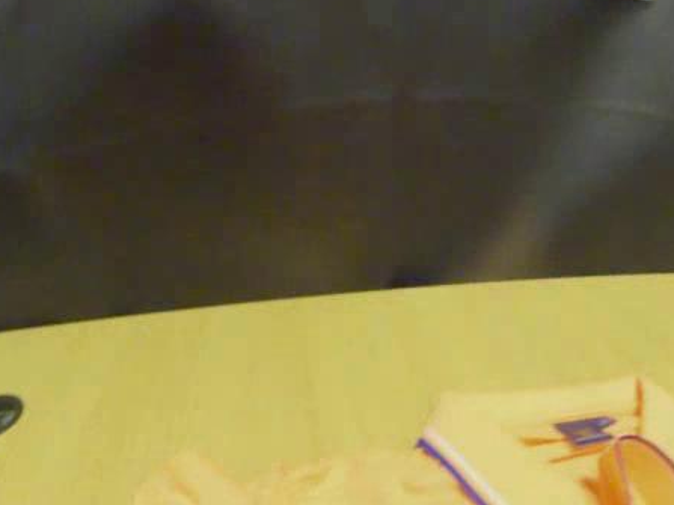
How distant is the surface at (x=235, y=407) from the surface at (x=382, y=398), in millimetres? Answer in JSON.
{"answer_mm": 88}
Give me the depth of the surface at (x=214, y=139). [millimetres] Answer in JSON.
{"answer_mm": 357}
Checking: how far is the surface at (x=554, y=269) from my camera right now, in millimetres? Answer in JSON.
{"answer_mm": 440}
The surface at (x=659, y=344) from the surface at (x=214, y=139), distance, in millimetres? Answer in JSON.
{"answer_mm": 397}
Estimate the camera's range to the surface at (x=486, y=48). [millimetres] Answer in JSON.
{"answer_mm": 353}
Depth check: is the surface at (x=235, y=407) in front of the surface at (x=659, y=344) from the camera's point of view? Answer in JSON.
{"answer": true}
